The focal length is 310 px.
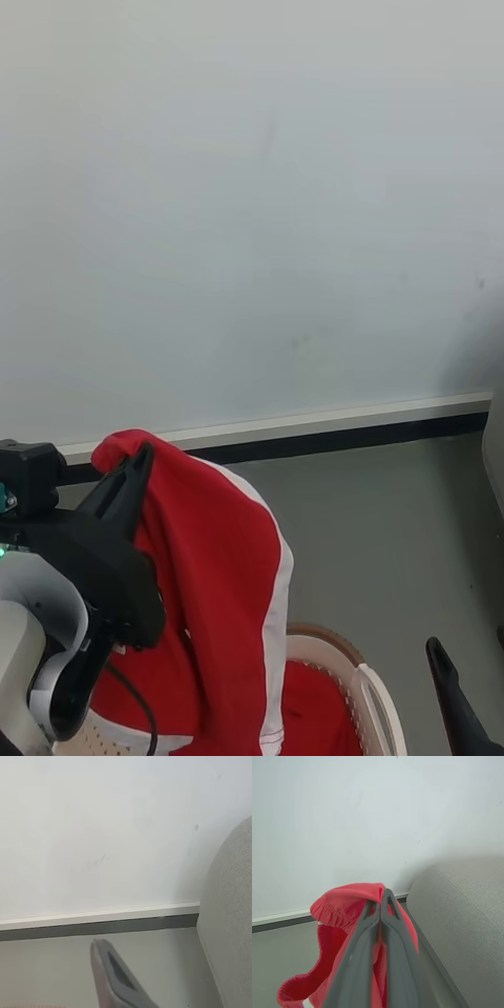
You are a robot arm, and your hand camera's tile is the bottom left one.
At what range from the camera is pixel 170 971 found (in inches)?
27.16

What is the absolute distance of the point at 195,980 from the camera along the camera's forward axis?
66.7cm

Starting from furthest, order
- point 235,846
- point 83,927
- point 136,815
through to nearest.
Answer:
point 83,927 → point 136,815 → point 235,846

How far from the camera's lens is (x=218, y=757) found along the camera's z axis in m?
0.612

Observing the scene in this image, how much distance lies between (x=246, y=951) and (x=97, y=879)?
0.369m

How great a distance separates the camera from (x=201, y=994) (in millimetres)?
639

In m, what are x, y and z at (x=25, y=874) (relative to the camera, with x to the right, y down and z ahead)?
(-0.225, -0.023, 0.685)

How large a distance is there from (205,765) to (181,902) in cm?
28.8

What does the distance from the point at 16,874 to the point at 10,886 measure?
0.121 feet

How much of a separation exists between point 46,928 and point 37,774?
367mm

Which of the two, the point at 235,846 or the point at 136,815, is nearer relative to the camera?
the point at 235,846

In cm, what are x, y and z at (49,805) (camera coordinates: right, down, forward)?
(-14.8, -15.1, 61.5)

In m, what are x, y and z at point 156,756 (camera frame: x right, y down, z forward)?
(0.047, -0.212, 0.599)

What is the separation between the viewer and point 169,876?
72.4 cm

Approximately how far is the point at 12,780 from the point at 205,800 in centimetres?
36.1

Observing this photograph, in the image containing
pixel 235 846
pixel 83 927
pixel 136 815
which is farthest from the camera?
pixel 83 927

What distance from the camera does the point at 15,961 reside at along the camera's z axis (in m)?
0.722

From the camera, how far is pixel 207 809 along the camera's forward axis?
0.658 m

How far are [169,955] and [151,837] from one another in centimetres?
26.7

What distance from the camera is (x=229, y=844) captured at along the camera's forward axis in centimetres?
55.6

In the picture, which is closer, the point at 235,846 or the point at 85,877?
the point at 235,846

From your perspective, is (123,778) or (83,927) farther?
(83,927)

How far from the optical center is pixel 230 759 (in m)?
0.617
